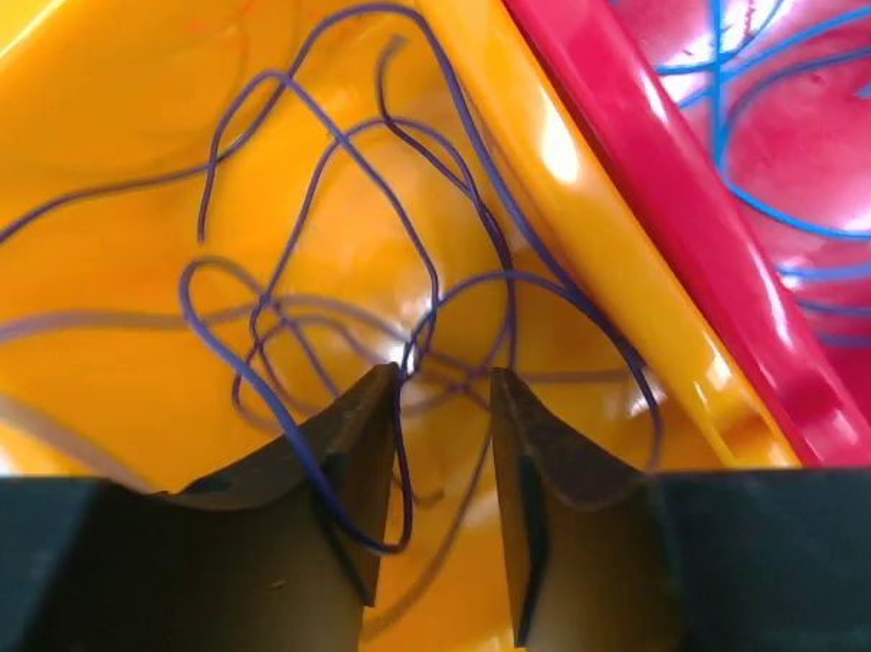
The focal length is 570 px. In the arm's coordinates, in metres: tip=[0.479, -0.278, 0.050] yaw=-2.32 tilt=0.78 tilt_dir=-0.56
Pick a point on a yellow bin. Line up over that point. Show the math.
Yellow bin: pixel (125, 55)
Spot straight below the gripper: (458, 358)
Gap right in the picture ≈ -0.055 m
Gap up in the picture ≈ 0.073 m
Picture right, in the arm's axes = (cos(yaw), sin(yaw)) = (cos(-2.32), sin(-2.32)) = (-0.681, -0.732)
Picture up, in the arm's axes = (-sin(yaw), cos(yaw)) = (0.732, -0.681)
Move = gap right × picture right + gap up × picture up = -0.055 × (-0.681, -0.732) + 0.073 × (0.732, -0.681) = (0.091, -0.009) m
New position = tip + move = (0.479, -0.278) + (0.091, -0.009) = (0.570, -0.287) m
Distance to move = √(0.091² + (-0.009)²) = 0.091 m
Lined up before moving (within 0.02 m)? 0.091 ≥ 0.02, so no
